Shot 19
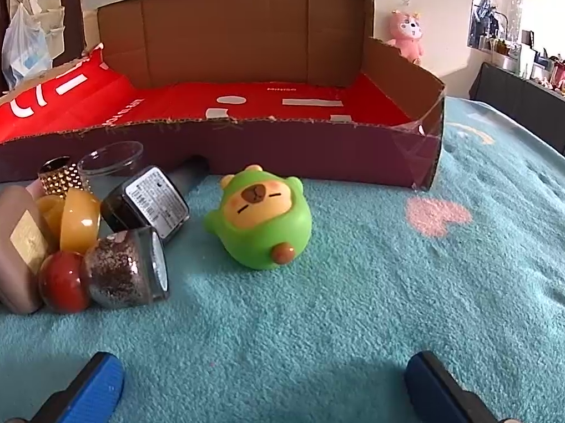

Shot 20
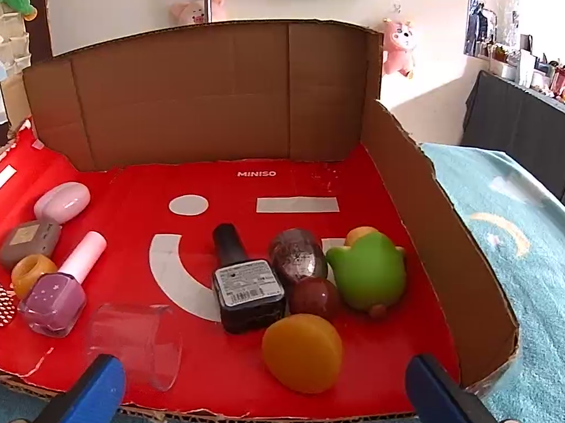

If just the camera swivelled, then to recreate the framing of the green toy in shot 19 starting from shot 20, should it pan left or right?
Right.
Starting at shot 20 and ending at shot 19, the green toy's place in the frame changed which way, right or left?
Left.
